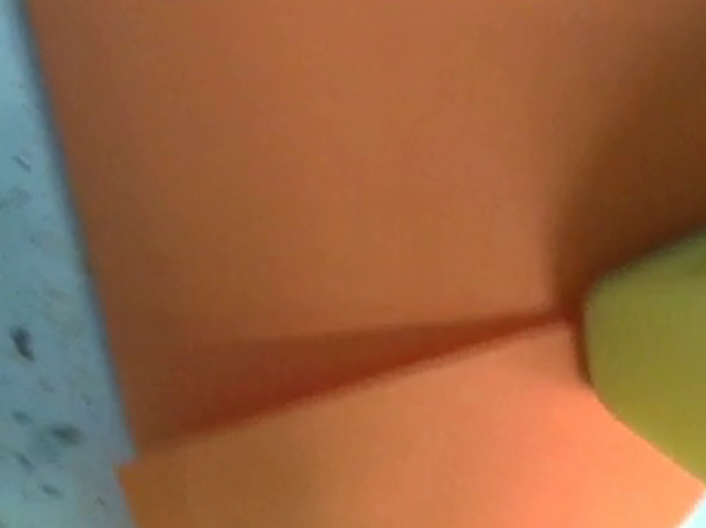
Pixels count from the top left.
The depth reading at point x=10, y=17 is 10.1 centimeters.
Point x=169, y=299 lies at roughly 10.7 centimeters from the camera.
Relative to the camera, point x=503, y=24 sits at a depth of 10.7 centimeters.
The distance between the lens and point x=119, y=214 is 10.5 centimeters.
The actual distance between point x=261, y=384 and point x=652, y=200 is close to 5.2 centimeters.
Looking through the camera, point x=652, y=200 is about 11.2 centimeters away.
